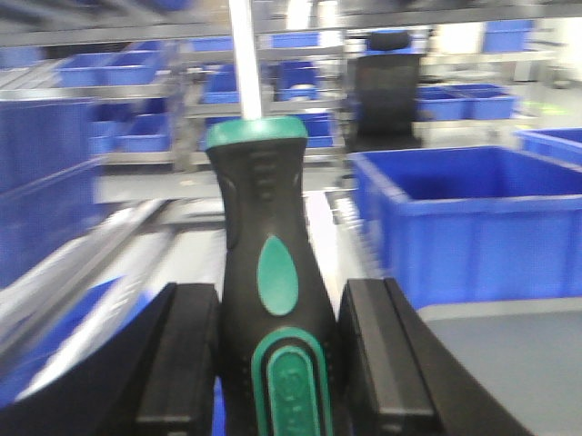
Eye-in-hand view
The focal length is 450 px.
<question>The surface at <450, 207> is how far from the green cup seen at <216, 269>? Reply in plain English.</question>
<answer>I can't answer that: there isn't a green cup in the photo.</answer>
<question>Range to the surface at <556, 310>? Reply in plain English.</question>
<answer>Approximately 62.6 cm.</answer>
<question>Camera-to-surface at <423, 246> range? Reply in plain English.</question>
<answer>It's roughly 61.9 cm from the lens.</answer>
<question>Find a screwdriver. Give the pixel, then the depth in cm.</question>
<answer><267, 272>, 10.5 cm</answer>
